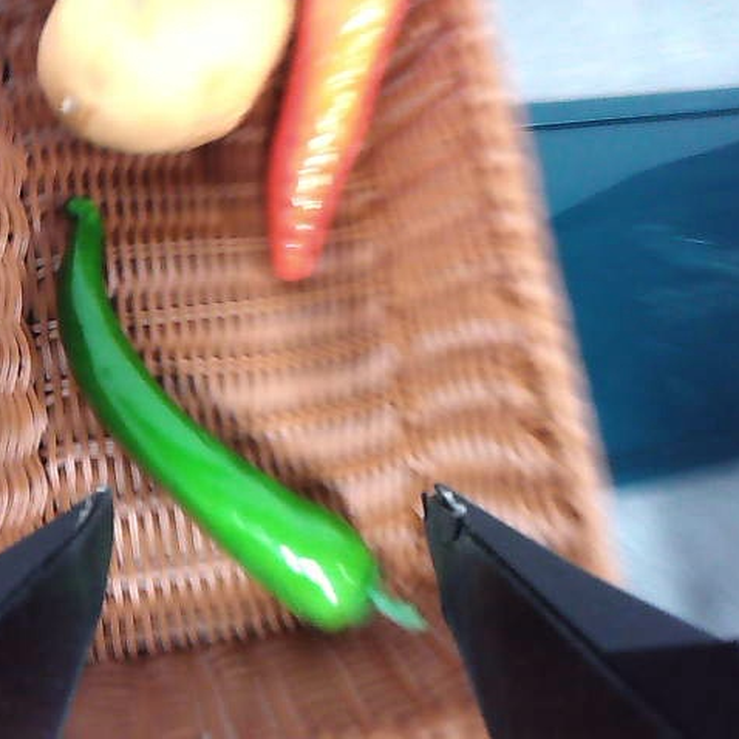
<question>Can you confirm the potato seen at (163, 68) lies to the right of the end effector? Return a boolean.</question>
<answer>False</answer>
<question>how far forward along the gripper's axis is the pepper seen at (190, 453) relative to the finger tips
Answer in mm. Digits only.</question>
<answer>83</answer>
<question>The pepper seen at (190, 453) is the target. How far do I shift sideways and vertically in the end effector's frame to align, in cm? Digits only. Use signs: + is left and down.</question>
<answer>2.6, 3.1</answer>
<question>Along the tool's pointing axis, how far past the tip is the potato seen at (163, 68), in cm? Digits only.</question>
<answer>13.0</answer>
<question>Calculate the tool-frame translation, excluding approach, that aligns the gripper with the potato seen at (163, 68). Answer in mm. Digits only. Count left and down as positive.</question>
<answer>35, -83</answer>
